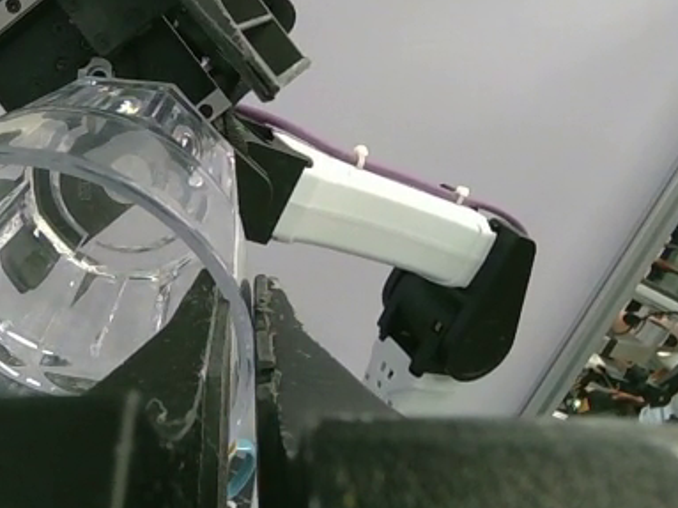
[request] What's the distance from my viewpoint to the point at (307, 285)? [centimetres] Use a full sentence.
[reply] From where the picture was taken, the point at (307, 285) is about 90.3 centimeters away.
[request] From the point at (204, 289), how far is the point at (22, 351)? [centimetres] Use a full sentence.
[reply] A string stretched from the point at (204, 289) to the point at (22, 351) would measure 4.7 centimeters.
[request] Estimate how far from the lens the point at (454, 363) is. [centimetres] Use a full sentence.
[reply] The distance between the lens and the point at (454, 363) is 50.4 centimeters.
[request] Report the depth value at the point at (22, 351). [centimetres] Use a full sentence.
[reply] Measured from the camera, the point at (22, 351) is 14.2 centimeters away.
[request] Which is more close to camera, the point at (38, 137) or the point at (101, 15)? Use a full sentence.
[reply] In the depth comparison of the point at (38, 137) and the point at (101, 15), the closer one is the point at (38, 137).
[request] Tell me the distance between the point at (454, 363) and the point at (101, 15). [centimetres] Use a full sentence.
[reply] The point at (101, 15) lies at a distance from the point at (454, 363) of about 34.8 centimeters.
